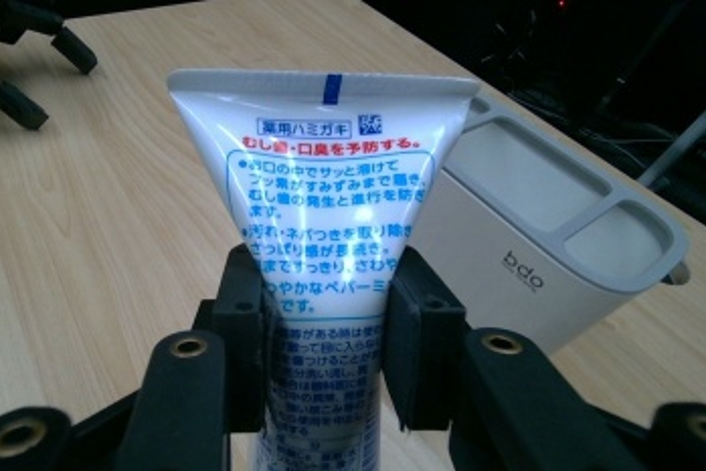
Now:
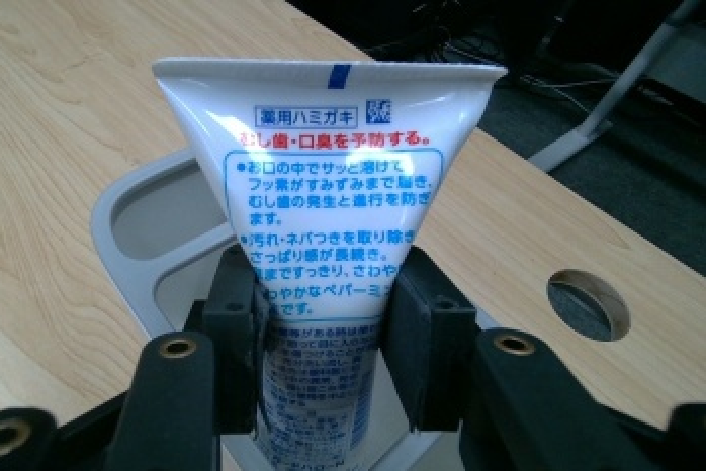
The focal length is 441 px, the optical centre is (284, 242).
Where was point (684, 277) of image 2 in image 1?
out of view
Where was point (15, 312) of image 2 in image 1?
hidden
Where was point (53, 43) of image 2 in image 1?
[241, 44]
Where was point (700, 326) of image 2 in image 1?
out of view
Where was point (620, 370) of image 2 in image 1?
[681, 304]
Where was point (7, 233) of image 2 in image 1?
hidden
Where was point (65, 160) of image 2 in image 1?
hidden
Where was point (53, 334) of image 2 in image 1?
hidden
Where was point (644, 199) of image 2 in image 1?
hidden
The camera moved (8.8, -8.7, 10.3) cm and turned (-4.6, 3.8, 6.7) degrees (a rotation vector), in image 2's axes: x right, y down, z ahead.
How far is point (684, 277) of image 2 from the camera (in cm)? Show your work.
Same point in image 1: out of view, so can't triangulate
Estimated depth ≈ 28.9 cm
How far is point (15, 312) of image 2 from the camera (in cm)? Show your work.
Same point in image 1: hidden, so can't triangulate
Estimated depth ≈ 23.2 cm
